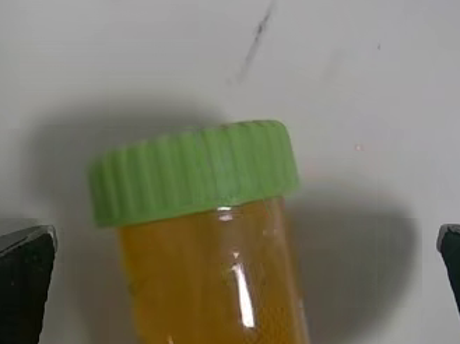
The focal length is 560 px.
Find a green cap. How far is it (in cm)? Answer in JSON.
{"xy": [190, 171], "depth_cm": 8.3}
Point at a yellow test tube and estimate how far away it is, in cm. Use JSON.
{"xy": [220, 334], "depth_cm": 9.0}
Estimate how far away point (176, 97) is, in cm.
11.0
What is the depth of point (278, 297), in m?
0.092
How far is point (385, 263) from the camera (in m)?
0.110
